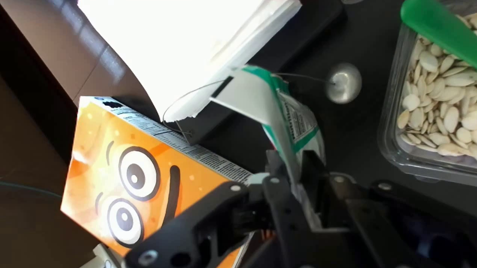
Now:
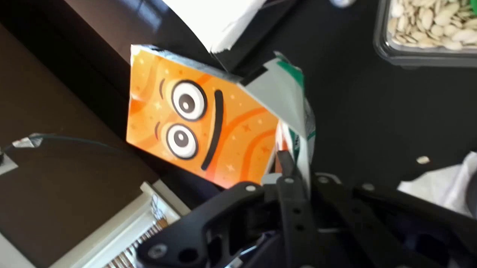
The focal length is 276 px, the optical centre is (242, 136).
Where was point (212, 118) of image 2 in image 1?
[164, 200]
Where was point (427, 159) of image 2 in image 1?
out of view
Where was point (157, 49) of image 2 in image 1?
[113, 103]
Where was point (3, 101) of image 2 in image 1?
out of view
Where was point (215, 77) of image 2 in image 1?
[173, 149]
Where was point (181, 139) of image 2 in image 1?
[125, 219]
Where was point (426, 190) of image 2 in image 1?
out of view
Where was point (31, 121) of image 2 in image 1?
out of view
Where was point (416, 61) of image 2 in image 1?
[436, 172]
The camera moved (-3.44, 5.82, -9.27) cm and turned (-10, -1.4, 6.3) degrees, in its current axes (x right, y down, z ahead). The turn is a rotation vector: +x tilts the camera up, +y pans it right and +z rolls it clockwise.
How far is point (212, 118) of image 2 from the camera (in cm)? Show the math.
Match in image 1: (164, 200)
Lens distortion: small
With the camera's turn undone = (164, 200) rotated by (10, 1.4, -6.3) degrees = (178, 158)
Parallax in y = 158 - 118 = 40 px
Pixels from centre = 158 - 136 = 22 px
Depth = (focal length × move down - pixels from centre × move ahead) / parallax = (276 × 5.82 - 22 × (-9.27)) / 40 = (1606.32 - (-203.94)) / 40 = 1810.26 / 40 = 45.3 cm
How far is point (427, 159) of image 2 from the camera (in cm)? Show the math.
Match in image 1: out of view, so can't triangulate
Depth by eye ≈ 40.0 cm
